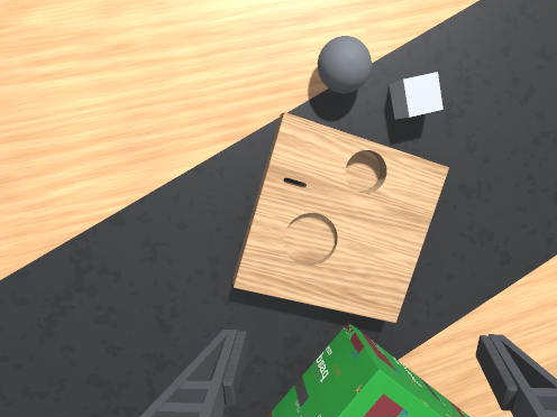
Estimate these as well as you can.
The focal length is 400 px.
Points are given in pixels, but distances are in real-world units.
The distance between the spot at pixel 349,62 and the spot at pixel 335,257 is 14.7 cm.
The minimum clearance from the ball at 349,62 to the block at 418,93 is 2.5 cm.
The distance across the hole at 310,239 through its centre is 4.3 cm.
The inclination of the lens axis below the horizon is 79°.
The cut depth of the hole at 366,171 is 1.5 cm.
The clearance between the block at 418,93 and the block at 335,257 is 2.6 cm.
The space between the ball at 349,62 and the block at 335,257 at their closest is 2.7 cm.
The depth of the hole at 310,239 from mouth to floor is 0.6 cm.
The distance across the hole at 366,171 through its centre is 3.4 cm.
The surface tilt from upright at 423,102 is 90°.
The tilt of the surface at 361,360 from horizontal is 90°.
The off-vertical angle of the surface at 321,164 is 90°.
